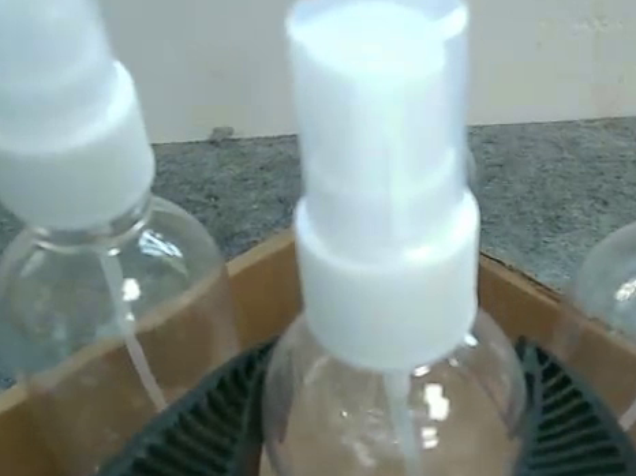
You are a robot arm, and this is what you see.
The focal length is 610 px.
the capped bottle near <382, 360> depth from viewpoint ... 0.085 m
depth at the spot at pixel <176, 445> ... 0.094 m
the spot at pixel <172, 427> depth value ... 0.097 m
the capped bottle near <382, 360> to the spot at pixel <373, 191> straight line ... 0.027 m
